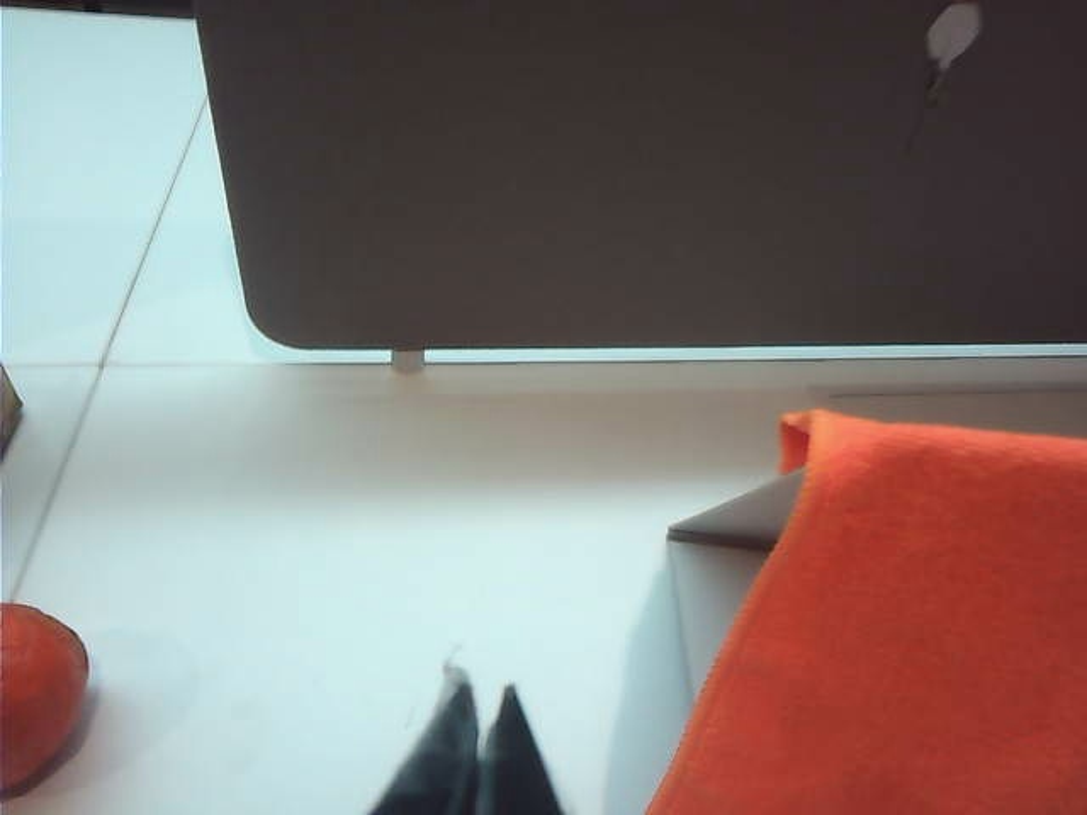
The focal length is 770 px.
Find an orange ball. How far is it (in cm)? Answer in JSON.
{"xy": [43, 654], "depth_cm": 30.8}
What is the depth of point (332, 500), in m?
0.460
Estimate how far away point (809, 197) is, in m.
0.506
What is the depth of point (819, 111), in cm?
46.4
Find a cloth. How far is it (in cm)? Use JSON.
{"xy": [901, 671], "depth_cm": 24.7}
